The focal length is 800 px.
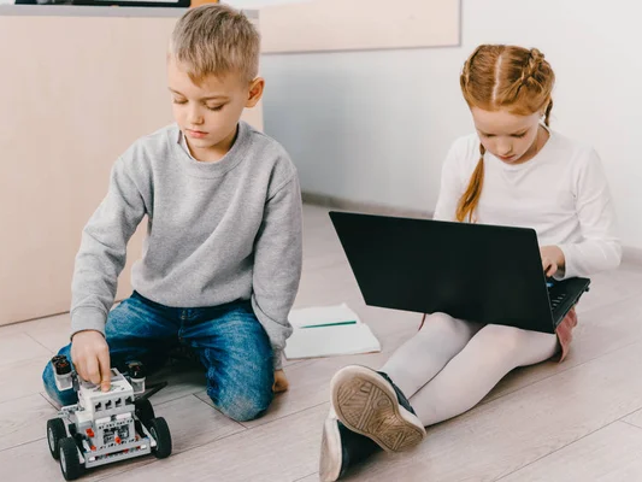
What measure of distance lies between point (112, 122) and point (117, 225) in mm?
641

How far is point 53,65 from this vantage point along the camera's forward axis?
1.70 meters

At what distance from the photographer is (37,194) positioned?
5.65ft

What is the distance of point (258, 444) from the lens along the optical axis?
45.2 inches

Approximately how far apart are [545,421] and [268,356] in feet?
1.43

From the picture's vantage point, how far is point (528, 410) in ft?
4.04

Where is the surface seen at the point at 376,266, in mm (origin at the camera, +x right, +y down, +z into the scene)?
(89, 42, 1286)

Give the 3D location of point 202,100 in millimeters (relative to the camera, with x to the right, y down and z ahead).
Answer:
(-171, -203, 1151)

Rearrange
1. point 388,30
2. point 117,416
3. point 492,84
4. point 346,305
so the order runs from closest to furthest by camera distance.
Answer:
point 117,416, point 492,84, point 346,305, point 388,30

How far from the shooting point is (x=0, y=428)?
1.23 m

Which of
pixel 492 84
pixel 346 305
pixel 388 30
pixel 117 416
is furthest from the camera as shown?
pixel 388 30

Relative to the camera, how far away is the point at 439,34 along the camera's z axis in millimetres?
2360

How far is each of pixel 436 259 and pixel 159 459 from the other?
1.62ft

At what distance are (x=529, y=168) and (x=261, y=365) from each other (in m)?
0.58

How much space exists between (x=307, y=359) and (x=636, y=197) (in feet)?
3.41

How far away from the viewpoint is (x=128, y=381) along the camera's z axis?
1.11 metres

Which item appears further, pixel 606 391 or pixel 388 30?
pixel 388 30

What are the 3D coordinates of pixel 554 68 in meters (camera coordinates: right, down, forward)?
(0.62, -0.46, 2.12)

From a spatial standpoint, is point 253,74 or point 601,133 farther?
point 601,133

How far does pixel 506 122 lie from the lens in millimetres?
1259

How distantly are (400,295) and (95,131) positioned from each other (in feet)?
2.78

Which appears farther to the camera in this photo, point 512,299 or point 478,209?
point 478,209

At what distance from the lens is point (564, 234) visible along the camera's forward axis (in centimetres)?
141
